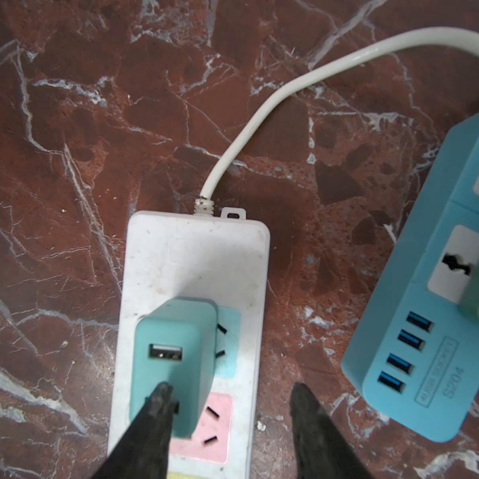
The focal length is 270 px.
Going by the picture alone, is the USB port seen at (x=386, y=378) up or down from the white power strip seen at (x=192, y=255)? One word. down
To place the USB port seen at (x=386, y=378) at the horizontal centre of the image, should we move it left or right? left
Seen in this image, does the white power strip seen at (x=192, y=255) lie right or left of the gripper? left
